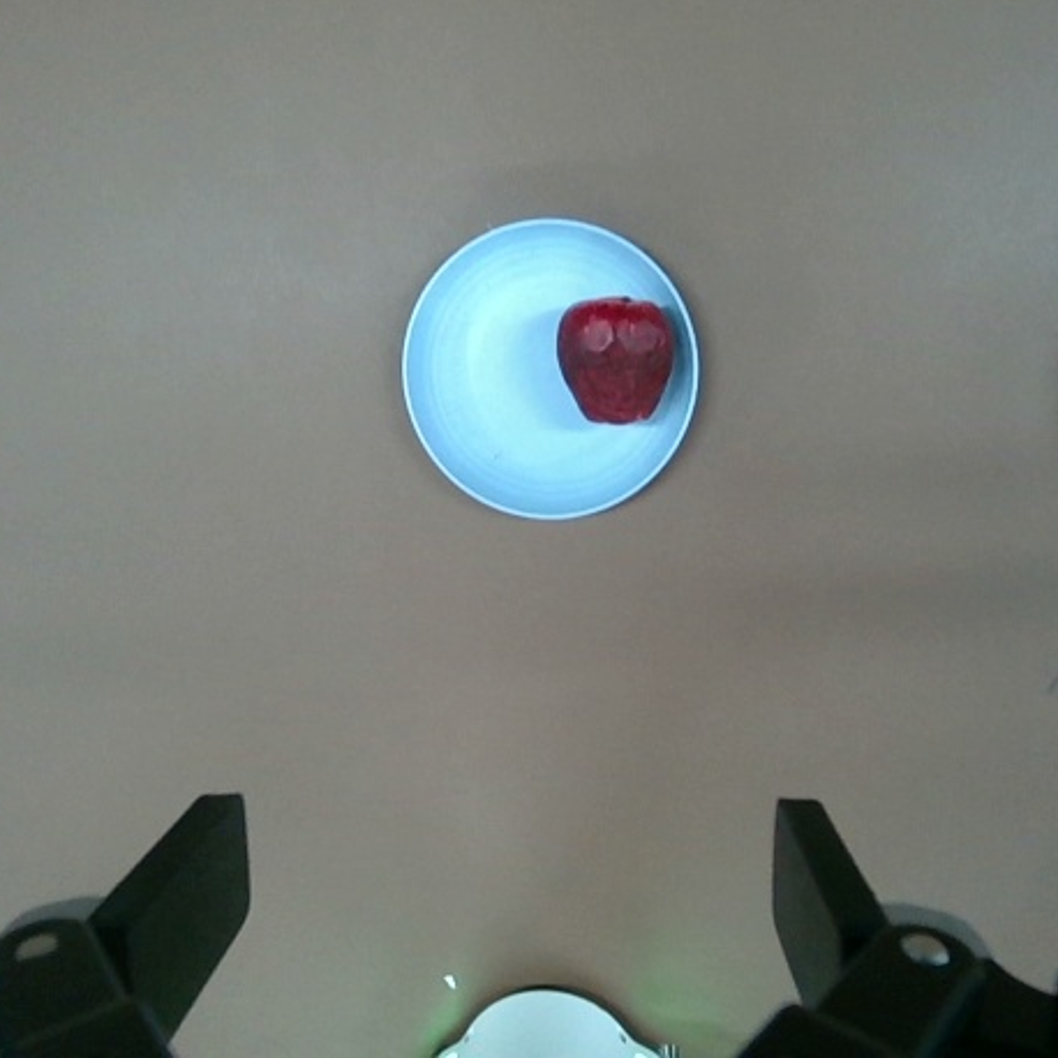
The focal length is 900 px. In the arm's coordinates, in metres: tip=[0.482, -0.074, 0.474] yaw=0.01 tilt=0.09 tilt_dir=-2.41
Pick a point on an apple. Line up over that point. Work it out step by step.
Apple: at (617, 336)
Where the gripper would land: (598, 504)
Error right in the image ≈ 0.014 m
Error up in the image ≈ 0.111 m
Image right, in the arm's axes = (cos(yaw), sin(yaw)) = (cos(0.01), sin(0.01)) = (1.000, 0.010)
Image up, in the arm's axes = (-sin(yaw), cos(yaw)) = (-0.010, 1.000)
Move = error right × image right + error up × image up = 0.014 × (1.000, 0.010) + 0.111 × (-0.010, 1.000) = (0.013, 0.111) m
Goal = tip + move = (0.482, -0.074) + (0.013, 0.111) = (0.495, 0.037) m
Length of the move = √(0.013² + 0.111²) = 0.112 m
Already lined up (within 0.02 m)? 0.112 ≥ 0.02, so no
